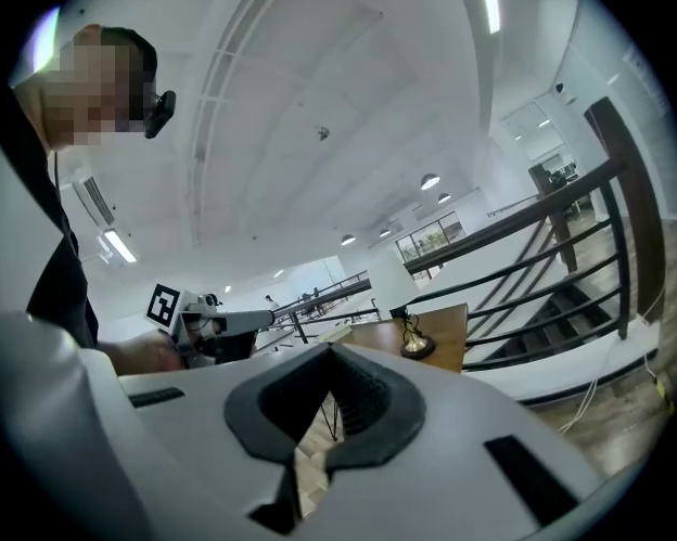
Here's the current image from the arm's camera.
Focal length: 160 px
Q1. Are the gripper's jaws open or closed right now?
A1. The gripper looks open, with a gap between its dark jaws.

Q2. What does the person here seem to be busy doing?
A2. Operating hand-held grippers near a table

Q3. Is the camera closer to the point at (293, 174) than to the lamp located at (412, 340)? True or false?
A3. False.

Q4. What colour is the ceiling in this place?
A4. White

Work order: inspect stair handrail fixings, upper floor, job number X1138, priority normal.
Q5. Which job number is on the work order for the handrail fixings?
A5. X1138

